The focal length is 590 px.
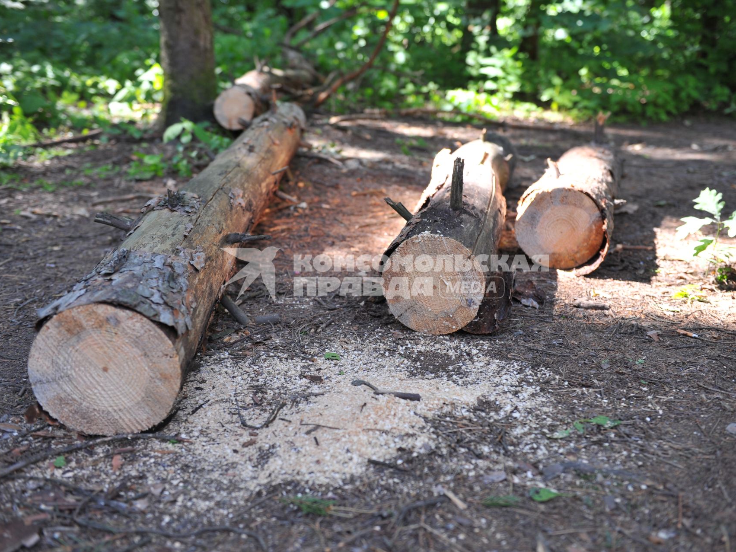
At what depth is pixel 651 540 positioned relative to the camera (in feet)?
6.86

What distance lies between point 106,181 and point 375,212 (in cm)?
265

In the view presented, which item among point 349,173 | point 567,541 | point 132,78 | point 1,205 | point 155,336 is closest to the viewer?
point 567,541

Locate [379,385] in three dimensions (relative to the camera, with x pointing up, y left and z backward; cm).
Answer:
(-56, -6, -301)

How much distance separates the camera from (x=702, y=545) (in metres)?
2.07

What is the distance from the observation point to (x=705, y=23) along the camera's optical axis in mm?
9204

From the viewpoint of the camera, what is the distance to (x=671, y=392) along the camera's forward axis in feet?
9.58

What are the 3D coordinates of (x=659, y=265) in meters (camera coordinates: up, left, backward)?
(0.08, -2.17, -4.36)

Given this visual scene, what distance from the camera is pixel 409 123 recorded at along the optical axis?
830 cm

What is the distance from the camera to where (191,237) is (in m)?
3.33

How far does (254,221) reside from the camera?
4527 millimetres

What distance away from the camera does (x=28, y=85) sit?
707cm

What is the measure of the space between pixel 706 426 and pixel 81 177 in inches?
222

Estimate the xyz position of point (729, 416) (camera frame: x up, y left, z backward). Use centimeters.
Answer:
(-65, -168, -271)

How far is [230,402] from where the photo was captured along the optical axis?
9.62ft

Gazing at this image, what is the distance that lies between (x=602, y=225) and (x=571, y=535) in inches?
101

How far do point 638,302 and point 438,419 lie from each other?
188 centimetres

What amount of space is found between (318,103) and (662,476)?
6.72 metres

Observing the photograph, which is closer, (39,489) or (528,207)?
(39,489)

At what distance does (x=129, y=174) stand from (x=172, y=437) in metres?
3.89

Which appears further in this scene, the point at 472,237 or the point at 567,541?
the point at 472,237

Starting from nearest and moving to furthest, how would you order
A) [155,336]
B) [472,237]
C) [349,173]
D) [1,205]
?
1. [155,336]
2. [472,237]
3. [1,205]
4. [349,173]

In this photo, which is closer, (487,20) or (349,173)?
(349,173)
